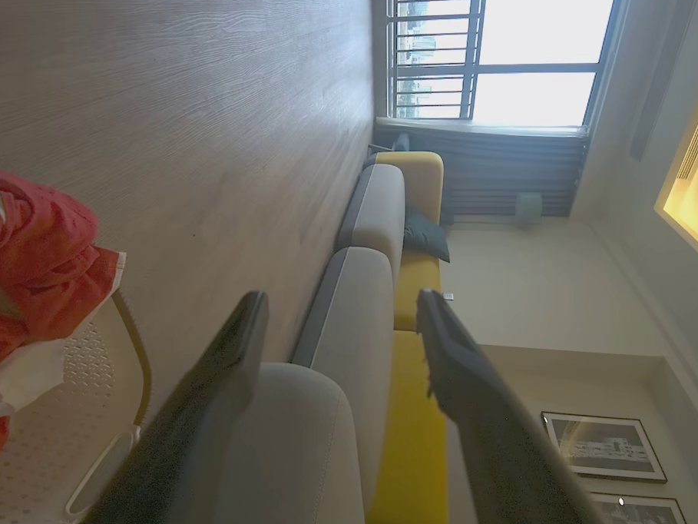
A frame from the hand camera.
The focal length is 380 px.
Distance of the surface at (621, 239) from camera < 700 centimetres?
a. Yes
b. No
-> a. Yes
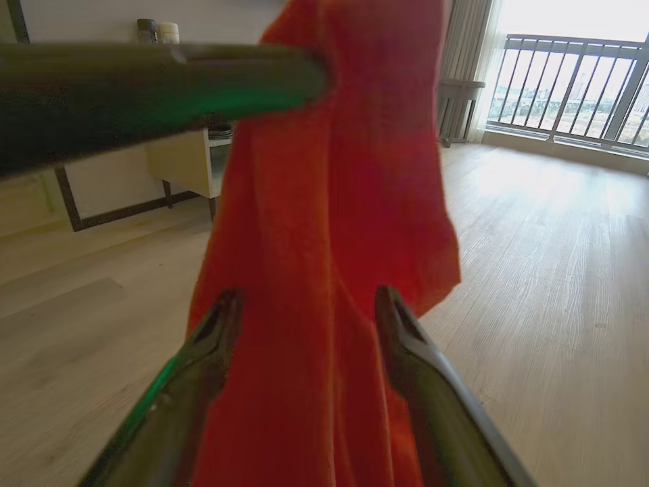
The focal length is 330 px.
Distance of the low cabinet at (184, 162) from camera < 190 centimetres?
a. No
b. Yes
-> b. Yes
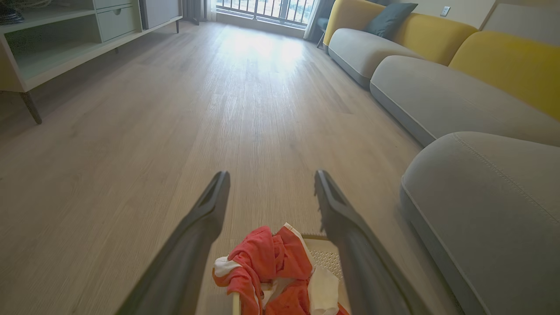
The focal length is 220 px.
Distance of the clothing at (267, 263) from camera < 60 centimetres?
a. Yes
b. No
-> a. Yes
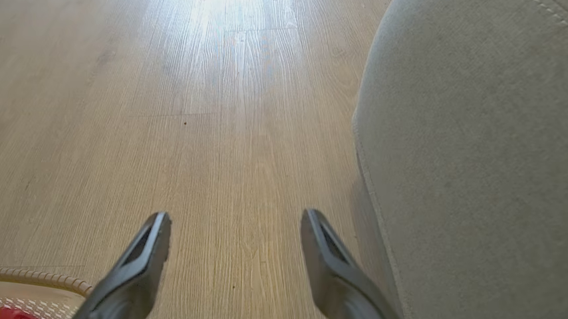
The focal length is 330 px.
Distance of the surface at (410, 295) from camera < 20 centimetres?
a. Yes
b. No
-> b. No
